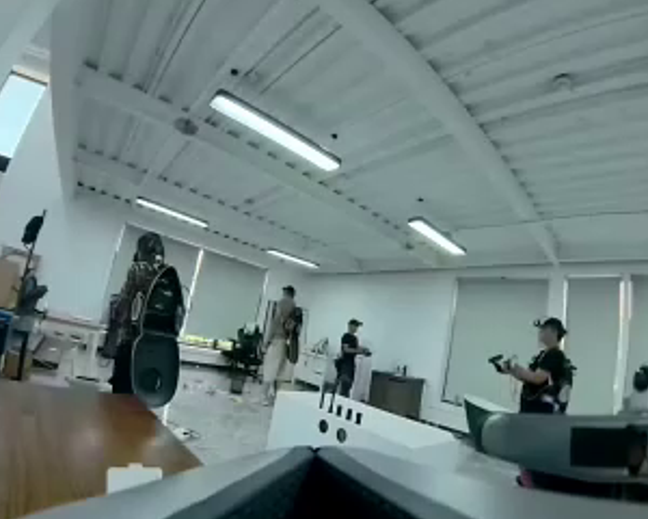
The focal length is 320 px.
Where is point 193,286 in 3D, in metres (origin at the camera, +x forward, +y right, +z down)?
(5.077, -2.139, 0.434)

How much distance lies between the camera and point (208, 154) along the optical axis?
3.55 m

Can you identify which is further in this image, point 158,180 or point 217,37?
point 158,180

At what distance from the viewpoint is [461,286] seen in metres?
4.97

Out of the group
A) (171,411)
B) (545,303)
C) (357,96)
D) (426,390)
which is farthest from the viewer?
(426,390)

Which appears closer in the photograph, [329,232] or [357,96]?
[357,96]

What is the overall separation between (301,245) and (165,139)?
2706mm

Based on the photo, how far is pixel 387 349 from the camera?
16.768 feet

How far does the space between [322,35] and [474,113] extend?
1244mm

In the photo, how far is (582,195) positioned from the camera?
2.87 meters

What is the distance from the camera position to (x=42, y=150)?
4.54 m

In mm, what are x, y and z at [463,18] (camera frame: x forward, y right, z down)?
(1579, 806, -1377)

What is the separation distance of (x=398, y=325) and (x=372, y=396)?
48.70 inches

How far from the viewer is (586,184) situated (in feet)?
8.82

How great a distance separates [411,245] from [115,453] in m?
4.49

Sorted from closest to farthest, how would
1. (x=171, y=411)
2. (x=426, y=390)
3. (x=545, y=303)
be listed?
(x=171, y=411) < (x=545, y=303) < (x=426, y=390)

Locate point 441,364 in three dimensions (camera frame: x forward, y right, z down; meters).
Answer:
(4.647, 1.784, 1.559)

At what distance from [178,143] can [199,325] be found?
2.91m

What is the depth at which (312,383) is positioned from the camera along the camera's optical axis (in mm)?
5165

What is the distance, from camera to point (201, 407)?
341.6cm

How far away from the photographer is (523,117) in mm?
2184

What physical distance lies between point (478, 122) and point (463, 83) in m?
0.42

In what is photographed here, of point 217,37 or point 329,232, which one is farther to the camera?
point 329,232
